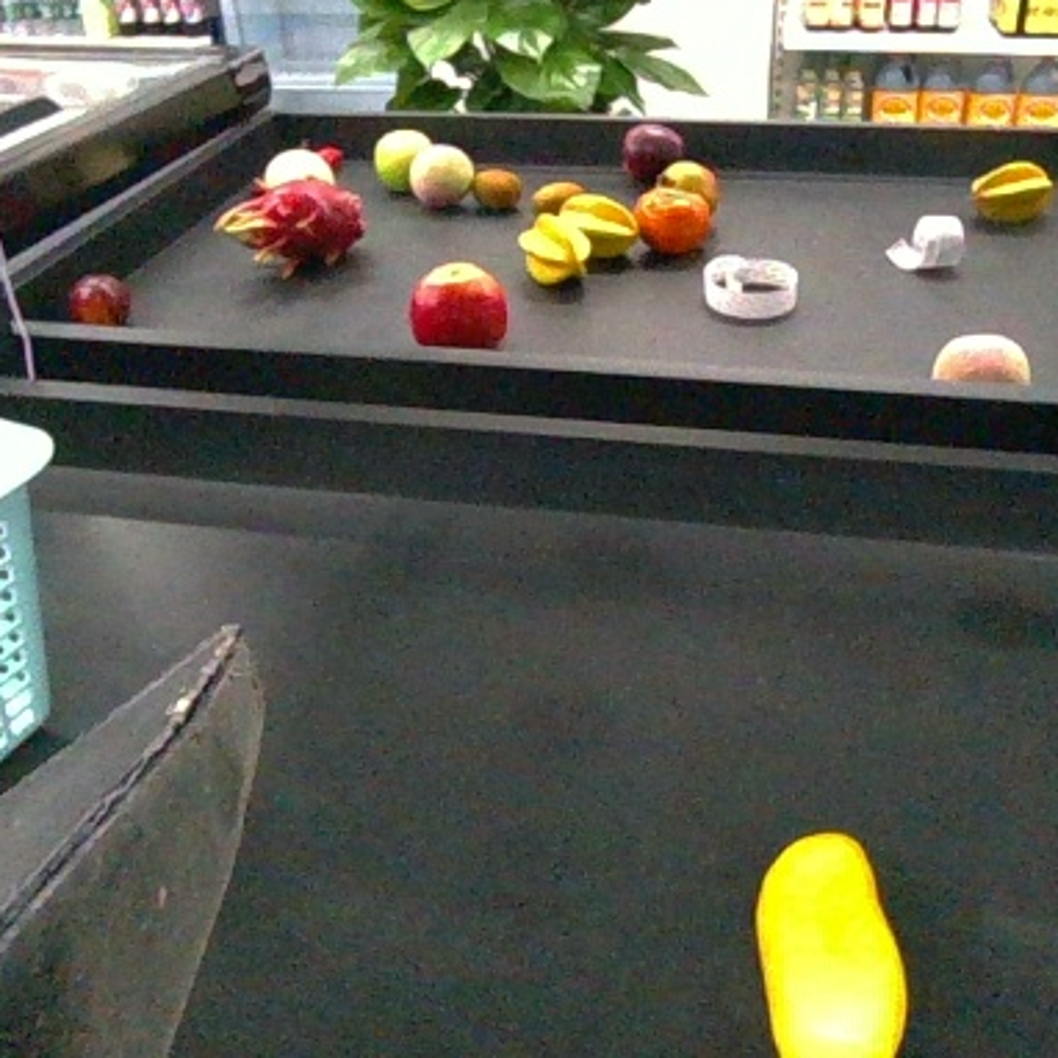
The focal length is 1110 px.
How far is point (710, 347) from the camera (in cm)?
110.6
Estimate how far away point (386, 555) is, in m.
0.818
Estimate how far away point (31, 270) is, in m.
1.131
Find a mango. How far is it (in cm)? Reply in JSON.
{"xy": [829, 948], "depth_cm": 49.0}
